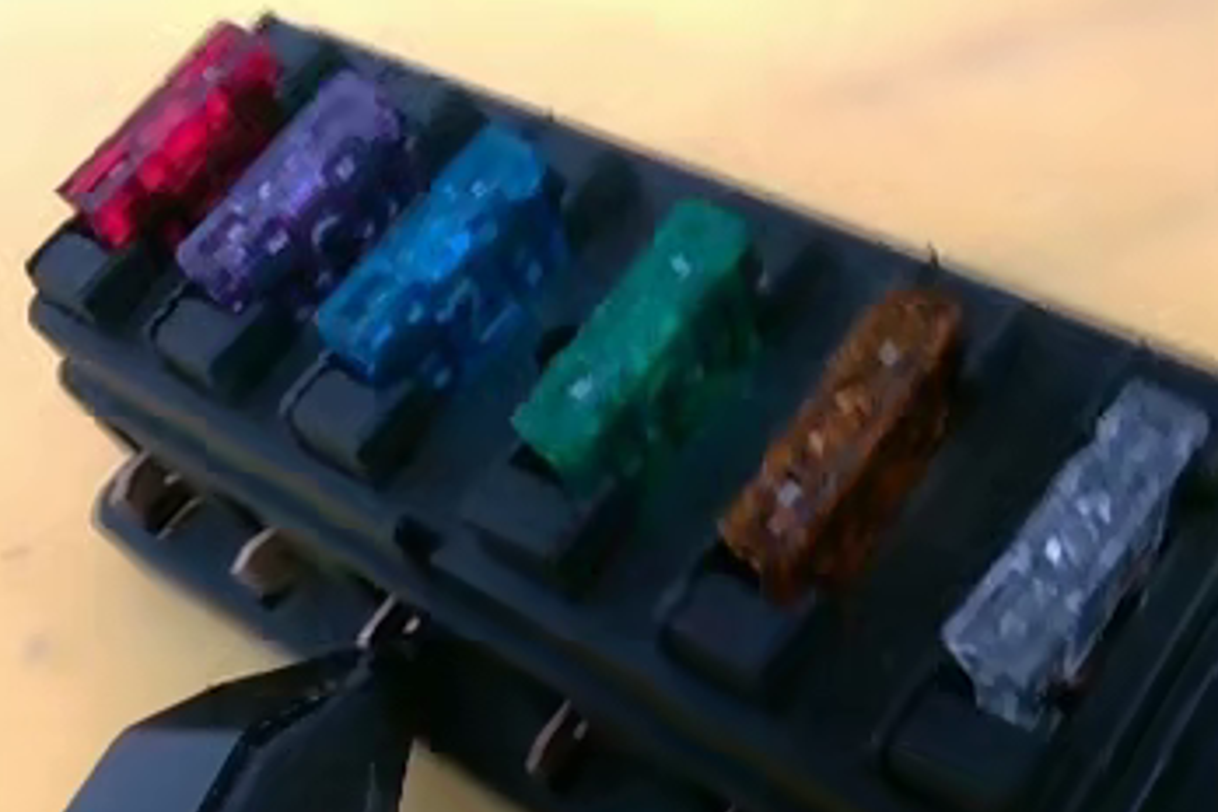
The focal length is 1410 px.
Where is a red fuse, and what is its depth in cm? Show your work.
Pixel: (173, 162)
Edges: (97, 237), (270, 54)
Size in the image = sqrt((270 - 97)^2 + (237 - 54)^2) = 252 px
Actual size ≈ 2.3 cm
Depth = focal length * actual size / size in the image = 1410 * 2.3 / 252 = 12.9 cm
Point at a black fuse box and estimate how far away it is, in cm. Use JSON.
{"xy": [785, 768], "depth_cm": 8.6}
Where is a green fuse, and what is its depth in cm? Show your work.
Pixel: (621, 390)
Edges: (559, 475), (747, 236)
Size in the image = sqrt((747 - 559)^2 + (475 - 236)^2) = 304 px
Actual size ≈ 2.1 cm
Depth = focal length * actual size / size in the image = 1410 * 2.1 / 304 = 9.7 cm
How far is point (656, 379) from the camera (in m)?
0.098
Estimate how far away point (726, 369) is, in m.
0.100
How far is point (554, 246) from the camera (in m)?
0.108
